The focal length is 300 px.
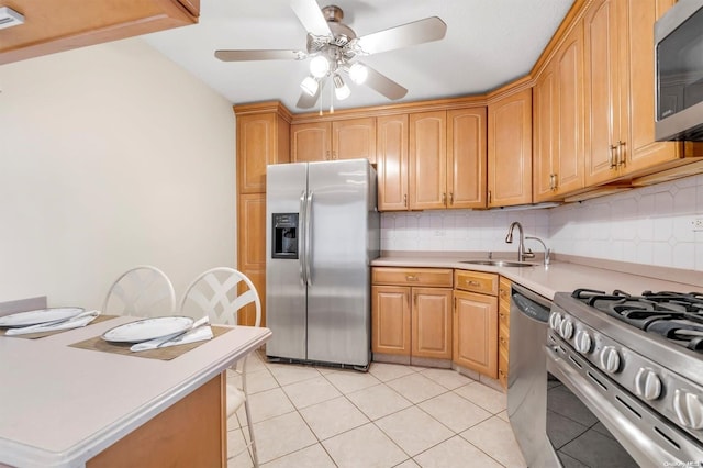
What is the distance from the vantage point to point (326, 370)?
252 cm

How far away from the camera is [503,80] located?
8.21 ft

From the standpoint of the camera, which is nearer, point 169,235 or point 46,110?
point 46,110

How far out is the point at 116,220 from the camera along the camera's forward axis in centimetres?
179

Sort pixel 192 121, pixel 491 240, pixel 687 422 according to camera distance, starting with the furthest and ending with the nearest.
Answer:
pixel 491 240 > pixel 192 121 > pixel 687 422

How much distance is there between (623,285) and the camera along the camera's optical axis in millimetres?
1385

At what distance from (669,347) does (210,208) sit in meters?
2.77

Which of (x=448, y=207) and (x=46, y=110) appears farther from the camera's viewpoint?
(x=448, y=207)

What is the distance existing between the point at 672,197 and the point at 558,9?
117 cm

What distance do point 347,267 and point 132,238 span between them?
1498mm

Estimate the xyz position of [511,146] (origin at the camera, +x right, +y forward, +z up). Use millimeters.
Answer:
(1340, 2533, 732)

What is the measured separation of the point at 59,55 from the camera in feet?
4.90

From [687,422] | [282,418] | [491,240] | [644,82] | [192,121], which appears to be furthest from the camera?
[491,240]

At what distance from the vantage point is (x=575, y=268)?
2.01 m

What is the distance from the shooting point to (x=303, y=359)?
2.60 metres

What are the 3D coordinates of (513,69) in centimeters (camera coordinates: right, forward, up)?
(125, 233, 127)

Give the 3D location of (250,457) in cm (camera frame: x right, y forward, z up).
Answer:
(-47, 142, -105)

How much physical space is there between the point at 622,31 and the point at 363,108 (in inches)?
78.3

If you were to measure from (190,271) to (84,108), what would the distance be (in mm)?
1248

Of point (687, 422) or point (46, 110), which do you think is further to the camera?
point (46, 110)

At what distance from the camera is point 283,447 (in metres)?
1.60

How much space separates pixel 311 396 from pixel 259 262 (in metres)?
1.33

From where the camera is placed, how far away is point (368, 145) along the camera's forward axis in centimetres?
297
